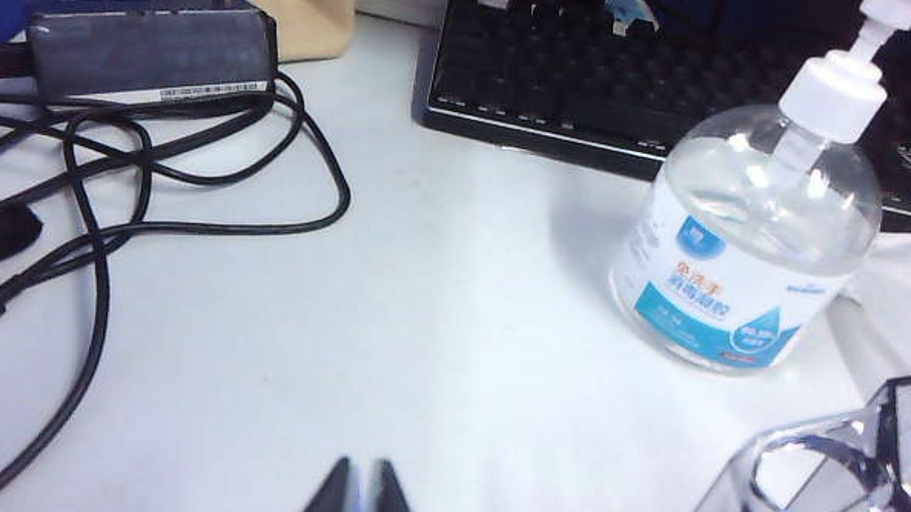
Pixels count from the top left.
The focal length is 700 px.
Q1. How far ahead of the fingertips is the power adapter at (x=145, y=51), measured along the gripper's pointing direction? (Unit: inches)
A1. 10.2 inches

Q2. Does the keyboard at (x=589, y=74) lie closer than 8 inches to the tips of the claw? Reply YES or NO.
A2. NO

Q3. I'm aiming for the power adapter at (x=145, y=51): left or right from here?
A3. Left

